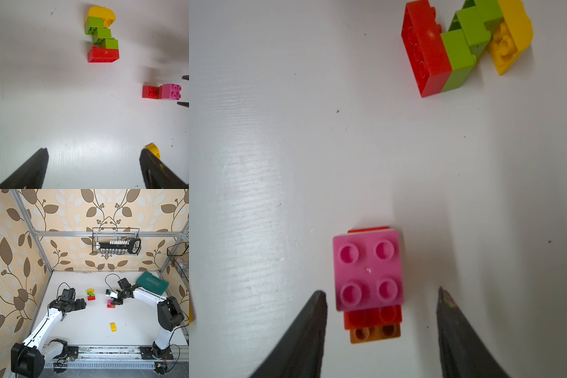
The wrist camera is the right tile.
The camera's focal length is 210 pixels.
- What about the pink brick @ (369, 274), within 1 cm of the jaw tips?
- nope
